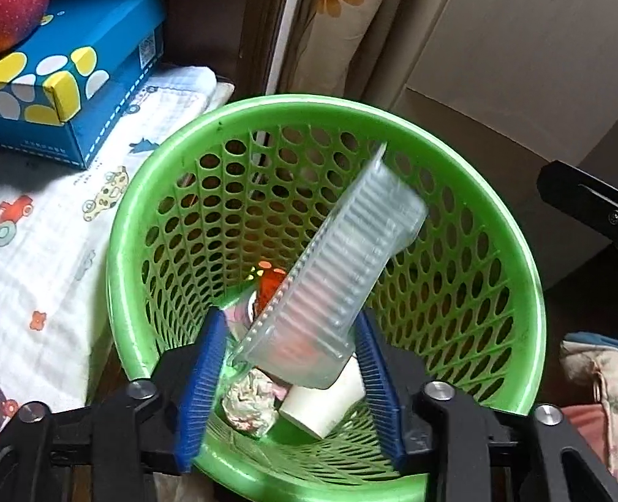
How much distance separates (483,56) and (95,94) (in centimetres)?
50.3

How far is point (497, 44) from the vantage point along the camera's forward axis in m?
0.432

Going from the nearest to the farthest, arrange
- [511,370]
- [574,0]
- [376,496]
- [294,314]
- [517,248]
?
1. [294,314]
2. [376,496]
3. [511,370]
4. [517,248]
5. [574,0]

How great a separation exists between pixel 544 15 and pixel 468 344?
1.481 ft

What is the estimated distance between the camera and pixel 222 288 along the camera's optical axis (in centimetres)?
39.2

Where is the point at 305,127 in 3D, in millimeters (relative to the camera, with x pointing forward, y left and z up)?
(272, 2, 92)

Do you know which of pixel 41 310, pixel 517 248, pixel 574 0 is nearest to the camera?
pixel 41 310

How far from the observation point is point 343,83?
0.739m

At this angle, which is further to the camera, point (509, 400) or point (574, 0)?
point (574, 0)

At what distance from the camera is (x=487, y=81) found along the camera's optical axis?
48.7 centimetres

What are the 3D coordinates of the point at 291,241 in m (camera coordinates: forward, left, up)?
(0.382, 0.018, 0.010)

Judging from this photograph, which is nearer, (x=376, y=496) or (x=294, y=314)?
(x=294, y=314)

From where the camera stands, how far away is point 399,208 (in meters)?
0.129

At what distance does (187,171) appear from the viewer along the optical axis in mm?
225

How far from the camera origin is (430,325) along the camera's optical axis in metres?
0.320

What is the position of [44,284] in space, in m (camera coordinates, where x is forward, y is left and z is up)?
(0.193, 0.164, -0.024)

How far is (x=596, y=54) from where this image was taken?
381 mm

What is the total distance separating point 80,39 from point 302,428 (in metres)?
0.375

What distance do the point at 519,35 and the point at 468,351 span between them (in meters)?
0.440

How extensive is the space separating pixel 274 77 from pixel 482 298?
0.578m

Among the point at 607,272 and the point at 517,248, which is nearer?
the point at 517,248

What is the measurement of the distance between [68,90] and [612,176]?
0.812 metres

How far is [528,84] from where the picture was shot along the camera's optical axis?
465 millimetres
